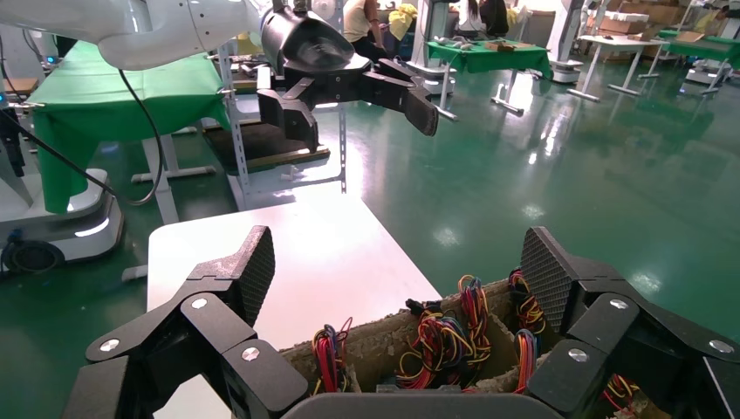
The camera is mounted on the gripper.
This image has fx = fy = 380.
Pixel (42, 271) to pixel (618, 195), how far? Report lengths in m. Tell me briefly. Answer: Just about 3.39 m.
Does pixel (613, 83) lie beyond 2 m of the camera? Reply YES or NO. Answer: YES
Pixel (495, 141) — depth? Report lengths in m. Tell me briefly. Answer: Pixel (495, 141) sits about 3.17 m away.
Say which is more distant from the camera: pixel (48, 371) or pixel (42, 271). Tell me briefly. Answer: Farther: pixel (42, 271)
